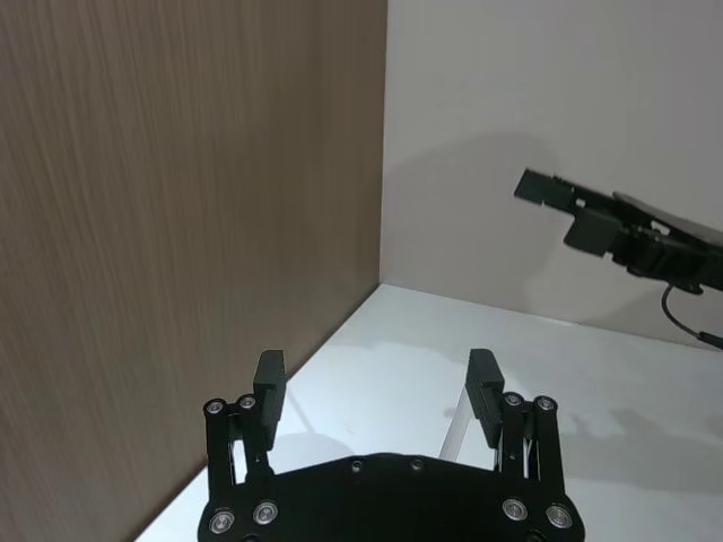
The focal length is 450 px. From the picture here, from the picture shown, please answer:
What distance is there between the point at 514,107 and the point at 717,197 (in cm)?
27.3

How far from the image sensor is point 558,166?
1.973 ft

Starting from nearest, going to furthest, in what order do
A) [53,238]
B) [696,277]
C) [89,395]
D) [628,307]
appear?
[696,277], [53,238], [89,395], [628,307]

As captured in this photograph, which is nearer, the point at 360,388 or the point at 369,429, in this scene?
the point at 369,429

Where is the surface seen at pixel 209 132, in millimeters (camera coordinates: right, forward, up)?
(-115, 338, 107)

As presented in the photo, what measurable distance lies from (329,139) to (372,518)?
470 mm

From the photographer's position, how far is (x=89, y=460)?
0.975 ft

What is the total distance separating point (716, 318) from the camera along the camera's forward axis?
0.606m

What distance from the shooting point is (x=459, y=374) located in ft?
1.842

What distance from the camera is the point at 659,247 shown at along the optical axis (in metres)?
0.214

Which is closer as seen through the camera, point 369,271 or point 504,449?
point 504,449

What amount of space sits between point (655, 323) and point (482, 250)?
26.8 centimetres

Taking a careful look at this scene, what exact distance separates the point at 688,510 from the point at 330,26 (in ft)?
1.889

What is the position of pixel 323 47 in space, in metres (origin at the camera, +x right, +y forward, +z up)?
(-0.039, 0.466, 0.238)

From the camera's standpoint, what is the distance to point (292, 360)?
545 mm

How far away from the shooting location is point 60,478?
27.9cm

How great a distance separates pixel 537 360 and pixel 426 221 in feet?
0.875

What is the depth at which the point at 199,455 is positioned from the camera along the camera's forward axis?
410 millimetres

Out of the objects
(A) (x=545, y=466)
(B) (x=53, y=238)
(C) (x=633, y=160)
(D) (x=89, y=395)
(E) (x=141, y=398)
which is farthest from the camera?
(C) (x=633, y=160)

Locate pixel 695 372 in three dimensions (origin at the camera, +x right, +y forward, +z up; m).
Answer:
(0.443, 0.582, -0.131)

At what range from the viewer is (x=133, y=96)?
0.273 m

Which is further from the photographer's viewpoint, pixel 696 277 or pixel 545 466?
pixel 696 277

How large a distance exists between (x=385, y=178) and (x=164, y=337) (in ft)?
1.509
